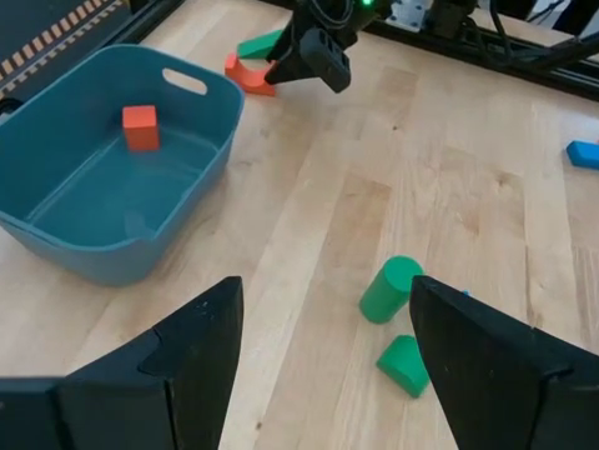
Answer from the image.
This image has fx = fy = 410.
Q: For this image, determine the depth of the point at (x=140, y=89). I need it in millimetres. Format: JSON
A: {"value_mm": 388}
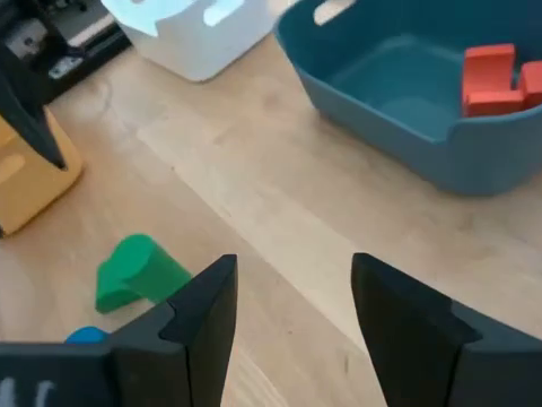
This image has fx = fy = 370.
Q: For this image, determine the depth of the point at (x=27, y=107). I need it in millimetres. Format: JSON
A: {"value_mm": 204}
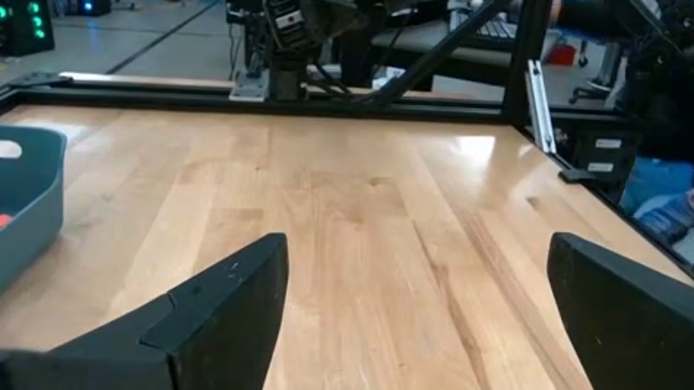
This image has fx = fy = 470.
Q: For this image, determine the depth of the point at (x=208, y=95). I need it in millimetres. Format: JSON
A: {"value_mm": 704}
